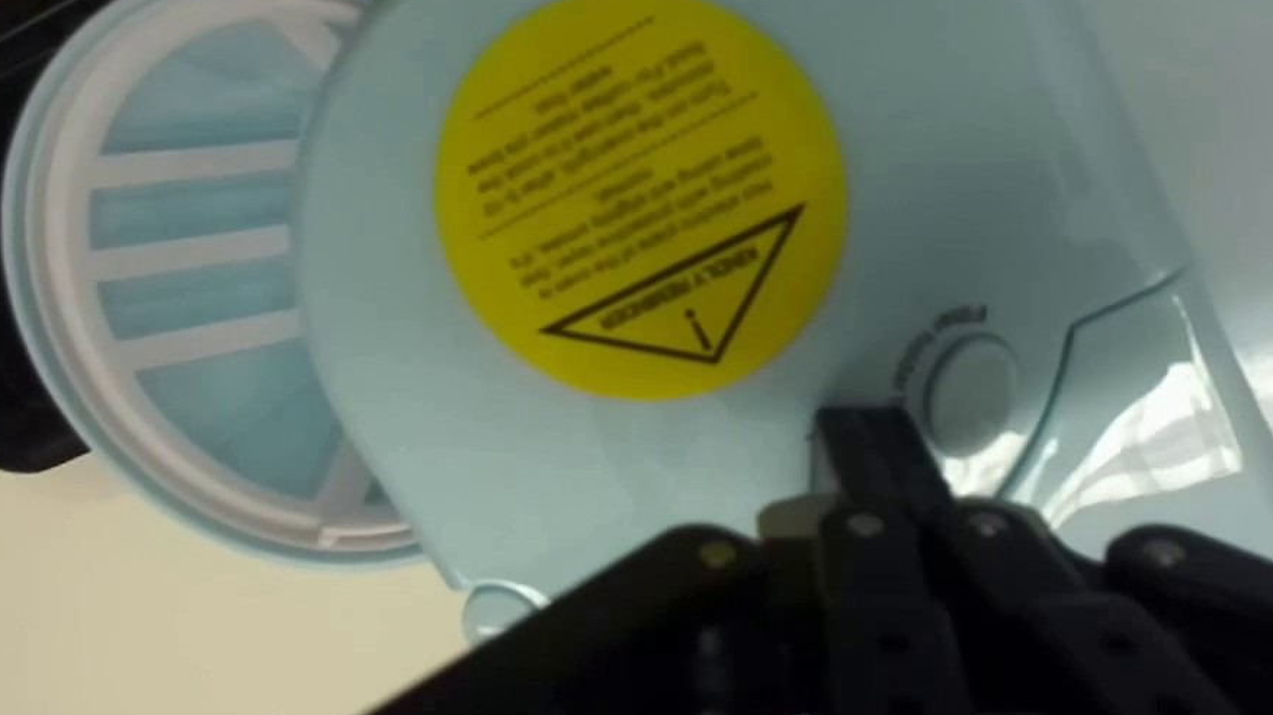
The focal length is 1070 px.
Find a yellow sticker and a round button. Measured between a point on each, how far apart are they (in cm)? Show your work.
Yellow sticker: pixel (643, 194), depth ~ 16.6 cm
Round button: pixel (970, 393), depth ~ 16.9 cm
Difference across the image ~ 6.0 cm
Depth difference = 16.9 - 16.6 = 0.3 cm
Total distance = sqrt(difference across the image**2 + depth difference**2) = sqrt(6.0**2 + 0.3**2) = 6.0 cm
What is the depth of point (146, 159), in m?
0.21
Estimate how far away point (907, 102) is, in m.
0.16
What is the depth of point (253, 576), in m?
0.46
